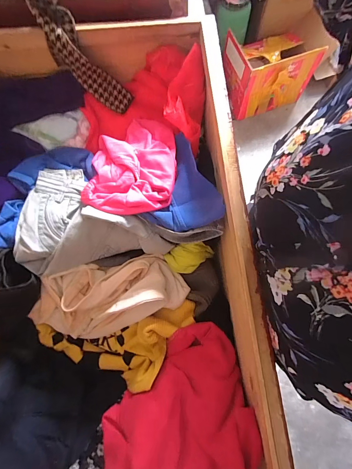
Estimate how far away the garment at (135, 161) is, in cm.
44.8
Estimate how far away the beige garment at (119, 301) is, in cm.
49.3
